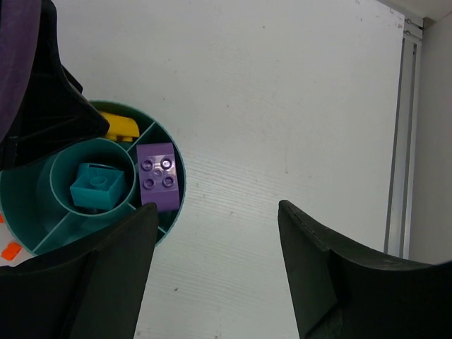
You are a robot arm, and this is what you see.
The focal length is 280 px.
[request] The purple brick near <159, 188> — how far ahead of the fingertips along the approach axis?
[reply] 58 mm
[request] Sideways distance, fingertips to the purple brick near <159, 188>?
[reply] left: 51 mm
